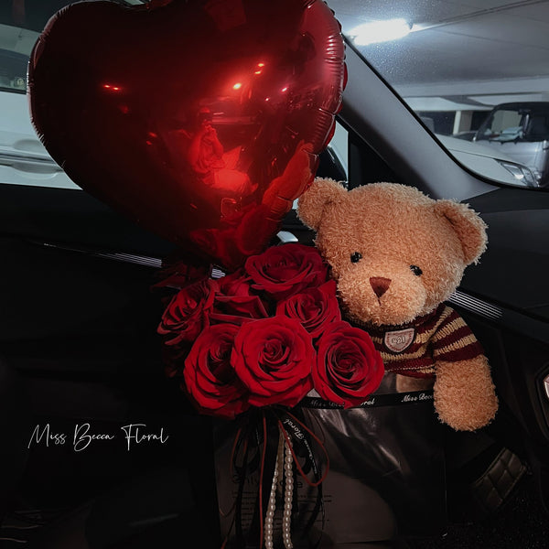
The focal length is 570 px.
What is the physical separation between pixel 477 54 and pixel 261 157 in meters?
12.8

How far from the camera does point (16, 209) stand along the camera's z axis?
4.49 feet

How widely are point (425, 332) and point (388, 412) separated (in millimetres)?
130

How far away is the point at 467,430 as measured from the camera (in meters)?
0.87

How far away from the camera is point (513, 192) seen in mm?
1300

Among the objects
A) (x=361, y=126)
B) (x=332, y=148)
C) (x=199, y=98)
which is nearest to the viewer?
(x=199, y=98)

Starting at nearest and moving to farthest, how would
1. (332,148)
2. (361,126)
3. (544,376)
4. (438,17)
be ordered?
(544,376), (361,126), (332,148), (438,17)

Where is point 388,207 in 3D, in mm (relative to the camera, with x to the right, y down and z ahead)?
(165, -97, 818)

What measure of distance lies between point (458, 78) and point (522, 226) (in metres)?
14.1

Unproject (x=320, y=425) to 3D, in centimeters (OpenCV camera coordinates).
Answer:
(7, 22, 82)

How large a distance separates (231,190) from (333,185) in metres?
0.21

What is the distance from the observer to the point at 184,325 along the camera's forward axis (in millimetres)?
758

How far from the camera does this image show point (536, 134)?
7.04 ft

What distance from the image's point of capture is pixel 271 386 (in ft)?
2.15

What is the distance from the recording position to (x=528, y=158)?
154 centimetres

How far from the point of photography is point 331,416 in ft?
2.69

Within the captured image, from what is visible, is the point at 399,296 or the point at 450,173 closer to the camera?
the point at 399,296

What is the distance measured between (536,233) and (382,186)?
0.41 metres

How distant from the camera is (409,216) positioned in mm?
807

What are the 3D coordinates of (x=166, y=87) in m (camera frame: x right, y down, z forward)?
(-0.13, -0.23, 0.70)

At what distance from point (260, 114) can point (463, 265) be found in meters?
0.38

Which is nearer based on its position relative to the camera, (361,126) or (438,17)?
(361,126)

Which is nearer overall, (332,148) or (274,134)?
(274,134)
